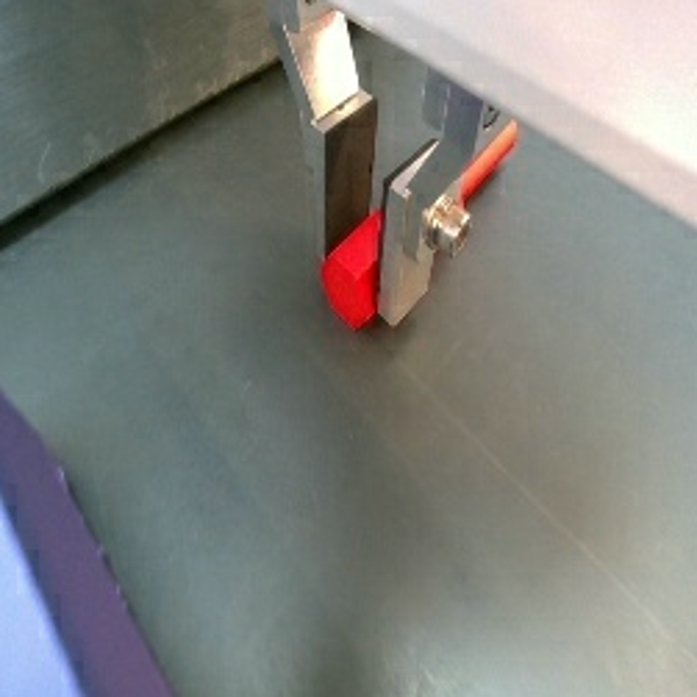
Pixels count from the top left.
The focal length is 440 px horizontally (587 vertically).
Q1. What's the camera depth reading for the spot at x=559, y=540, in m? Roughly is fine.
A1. 0.12

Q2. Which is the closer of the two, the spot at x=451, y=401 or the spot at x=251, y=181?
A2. spot at x=451, y=401

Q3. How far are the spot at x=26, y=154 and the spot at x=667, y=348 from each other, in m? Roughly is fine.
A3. 0.24

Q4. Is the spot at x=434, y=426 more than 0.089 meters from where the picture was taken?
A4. yes

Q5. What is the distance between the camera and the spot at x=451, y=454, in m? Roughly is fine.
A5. 0.13

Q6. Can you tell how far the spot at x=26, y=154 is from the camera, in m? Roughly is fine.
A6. 0.16

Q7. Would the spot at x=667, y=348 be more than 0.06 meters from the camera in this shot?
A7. yes

